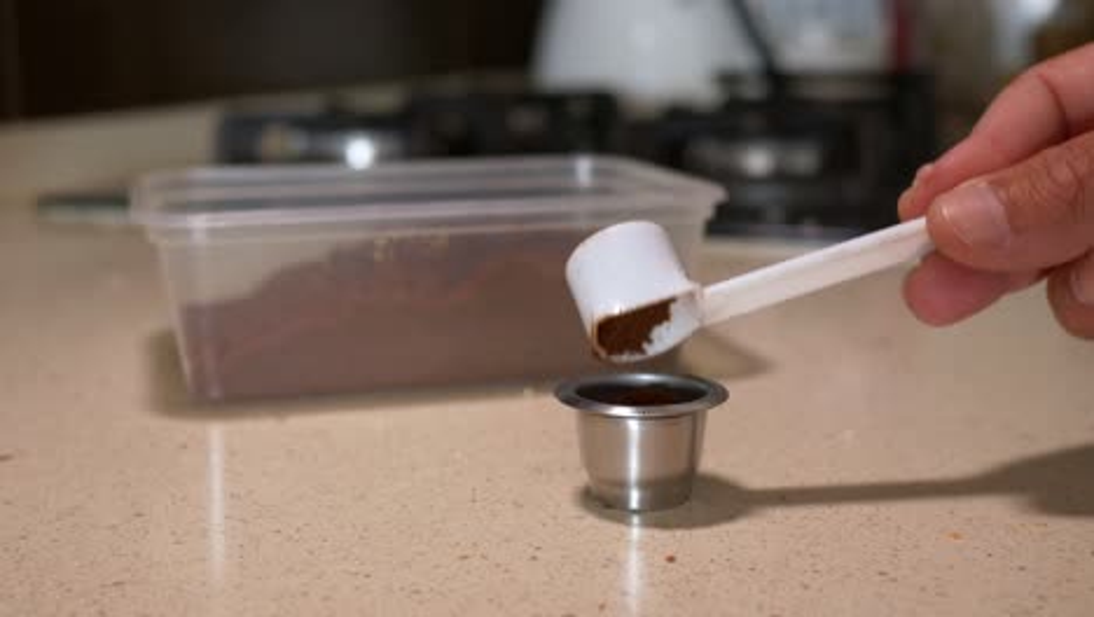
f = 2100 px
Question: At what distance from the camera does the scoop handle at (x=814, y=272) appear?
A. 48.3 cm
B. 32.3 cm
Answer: A

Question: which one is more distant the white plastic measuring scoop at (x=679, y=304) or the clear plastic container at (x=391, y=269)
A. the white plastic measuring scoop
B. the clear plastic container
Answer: B

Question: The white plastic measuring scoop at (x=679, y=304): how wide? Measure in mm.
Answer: 25 mm

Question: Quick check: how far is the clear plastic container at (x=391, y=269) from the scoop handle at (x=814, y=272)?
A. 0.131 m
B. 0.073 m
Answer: A

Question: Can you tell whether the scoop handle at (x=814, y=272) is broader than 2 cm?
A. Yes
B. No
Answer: B

